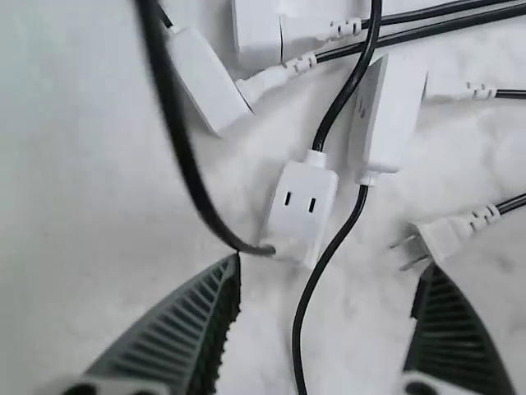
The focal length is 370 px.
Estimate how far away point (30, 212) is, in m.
0.215
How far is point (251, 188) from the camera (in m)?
0.198
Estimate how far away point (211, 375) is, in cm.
9.0
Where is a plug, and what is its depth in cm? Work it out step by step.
Position in the image: (307, 185)
Endpoints: (286, 259), (316, 151)
Size in the image = sqrt((316 - 286)^2 + (259 - 151)^2) = 112 px
True size ≈ 5.4 cm
Distance = focal length * true size / size in the image = 370 * 5.4 / 112 = 17.8 cm
